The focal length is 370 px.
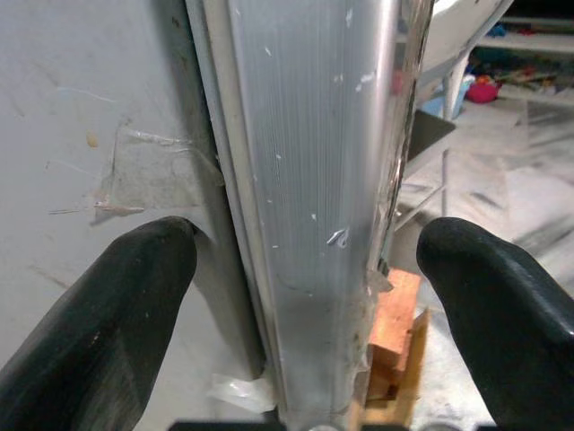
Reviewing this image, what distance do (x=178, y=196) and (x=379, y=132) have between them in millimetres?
52

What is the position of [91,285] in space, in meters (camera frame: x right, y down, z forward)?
(-0.035, 0.012, 0.065)

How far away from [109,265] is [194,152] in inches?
1.23

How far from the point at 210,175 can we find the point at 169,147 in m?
0.012

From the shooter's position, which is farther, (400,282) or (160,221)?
(400,282)

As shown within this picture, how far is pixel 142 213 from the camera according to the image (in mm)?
99

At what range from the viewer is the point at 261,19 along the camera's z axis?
0.202 feet

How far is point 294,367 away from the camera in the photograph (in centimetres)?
12.8

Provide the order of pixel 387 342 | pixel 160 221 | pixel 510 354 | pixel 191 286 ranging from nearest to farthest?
pixel 510 354 < pixel 160 221 < pixel 191 286 < pixel 387 342

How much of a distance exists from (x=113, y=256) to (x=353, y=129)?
5.5cm

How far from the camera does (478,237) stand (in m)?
0.084

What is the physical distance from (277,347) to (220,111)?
0.269 ft

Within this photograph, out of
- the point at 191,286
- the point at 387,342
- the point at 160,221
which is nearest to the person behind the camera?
the point at 160,221

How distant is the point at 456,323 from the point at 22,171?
4.62 inches

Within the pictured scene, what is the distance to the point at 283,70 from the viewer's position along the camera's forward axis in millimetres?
65

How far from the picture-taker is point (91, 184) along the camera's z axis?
9.6 cm

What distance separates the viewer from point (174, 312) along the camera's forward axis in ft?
0.292

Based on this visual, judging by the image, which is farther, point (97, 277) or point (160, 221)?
point (160, 221)

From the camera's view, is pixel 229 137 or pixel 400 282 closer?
pixel 229 137

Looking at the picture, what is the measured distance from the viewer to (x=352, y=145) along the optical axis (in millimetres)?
78

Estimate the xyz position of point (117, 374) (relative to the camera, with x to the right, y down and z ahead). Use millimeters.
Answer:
(-29, 27, 62)

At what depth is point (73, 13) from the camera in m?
0.068

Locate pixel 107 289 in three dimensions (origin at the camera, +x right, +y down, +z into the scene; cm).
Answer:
(-3.2, 1.3, 6.4)
